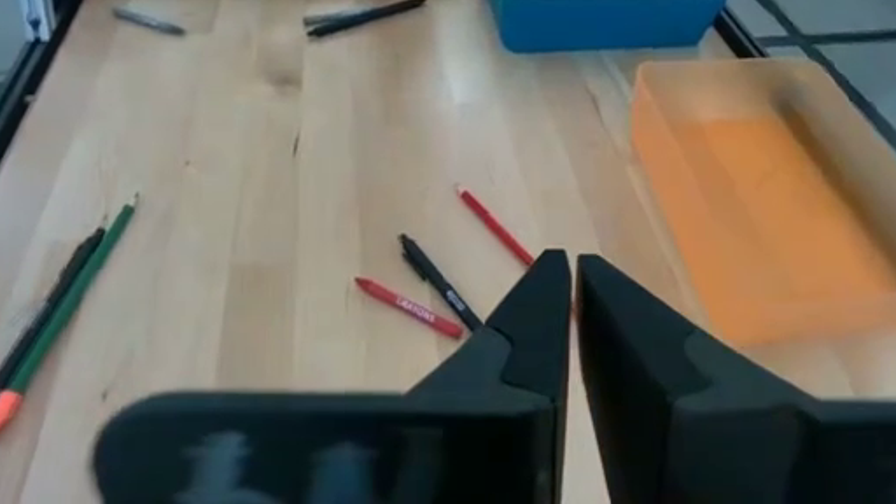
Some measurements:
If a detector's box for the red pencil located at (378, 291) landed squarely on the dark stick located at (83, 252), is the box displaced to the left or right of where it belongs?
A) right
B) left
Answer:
B
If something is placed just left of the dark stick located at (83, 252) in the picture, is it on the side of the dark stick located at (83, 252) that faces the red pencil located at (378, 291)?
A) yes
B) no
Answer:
B
